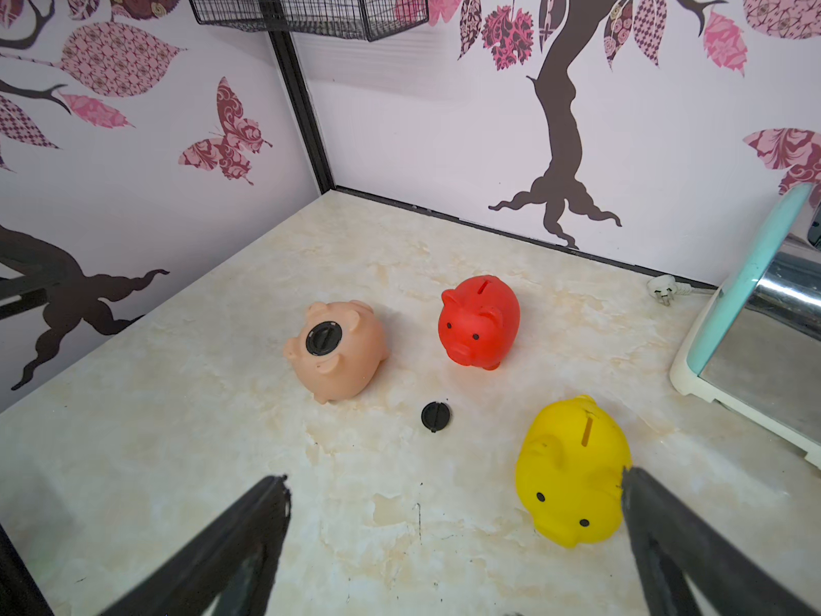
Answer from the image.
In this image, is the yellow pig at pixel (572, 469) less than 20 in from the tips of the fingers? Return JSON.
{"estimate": true}
